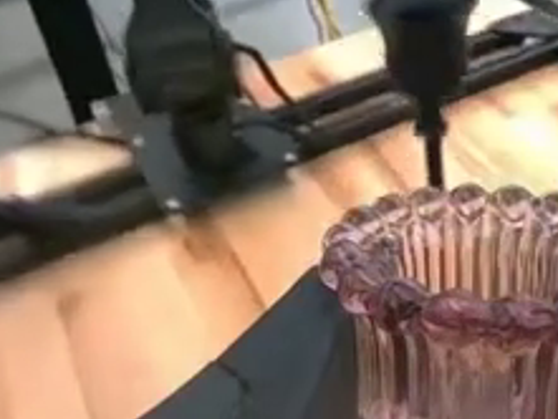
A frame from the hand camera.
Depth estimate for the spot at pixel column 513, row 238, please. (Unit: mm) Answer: 107 mm.
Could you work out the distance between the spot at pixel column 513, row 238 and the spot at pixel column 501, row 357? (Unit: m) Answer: 0.024 m.
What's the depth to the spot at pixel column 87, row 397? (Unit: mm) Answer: 588 mm.
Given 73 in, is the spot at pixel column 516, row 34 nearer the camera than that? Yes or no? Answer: Yes.
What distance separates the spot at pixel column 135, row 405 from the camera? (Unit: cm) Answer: 57.4 cm.
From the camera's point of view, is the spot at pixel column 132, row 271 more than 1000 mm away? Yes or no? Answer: No.
